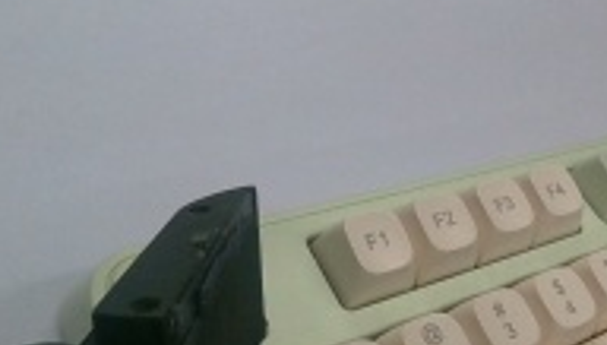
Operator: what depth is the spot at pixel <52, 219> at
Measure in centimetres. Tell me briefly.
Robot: Roughly 18.2 centimetres.
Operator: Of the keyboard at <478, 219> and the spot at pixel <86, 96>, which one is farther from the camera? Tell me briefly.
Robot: the spot at pixel <86, 96>
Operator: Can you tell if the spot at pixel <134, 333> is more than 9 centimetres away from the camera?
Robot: No
